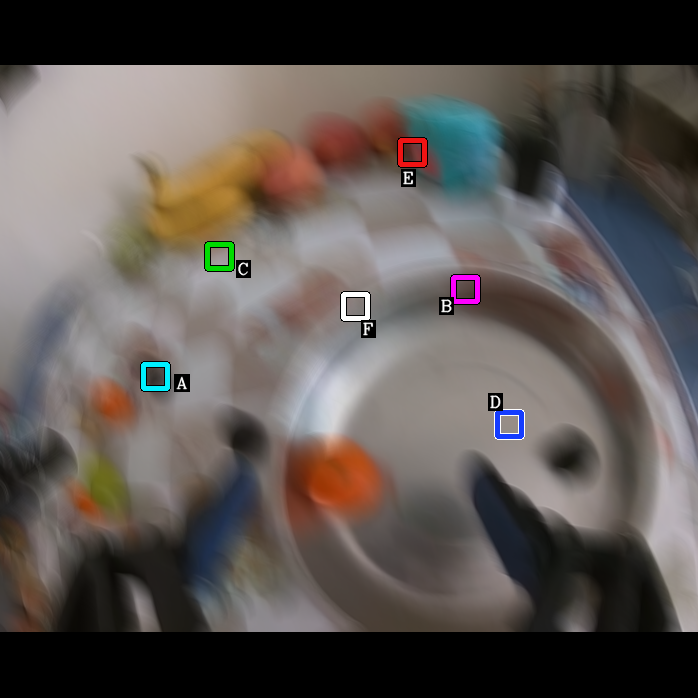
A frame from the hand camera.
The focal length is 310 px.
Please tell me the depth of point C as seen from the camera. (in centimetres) 31.2 centimeters.
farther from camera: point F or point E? Point E.
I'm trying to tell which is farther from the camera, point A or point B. Point A.
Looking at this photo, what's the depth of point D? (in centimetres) 16.6 centimeters.
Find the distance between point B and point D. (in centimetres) 9.2 centimeters.
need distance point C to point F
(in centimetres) 20.8 centimeters.
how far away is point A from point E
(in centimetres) 34.2 centimeters.
